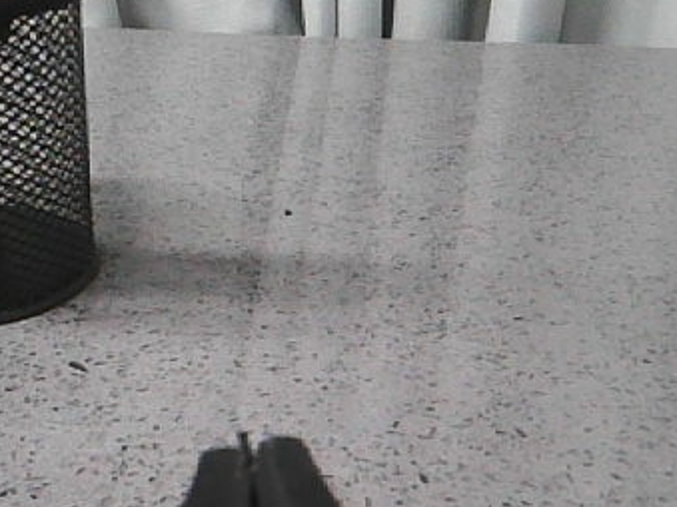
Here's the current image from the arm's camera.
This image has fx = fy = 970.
[INFO] distance from camera to point (254,426) (inches): 9.9
[INFO] farther target (point (384,62), point (550,212)): point (384,62)
[INFO] distant one of point (40,0), point (236,222): point (236,222)
[INFO] sensor-to-point (562,418) distance (inches): 10.4
[INFO] point (264,194) depth estimate (inches): 15.0
[INFO] point (40,0) ↔ point (254,426) distance (inches): 4.8
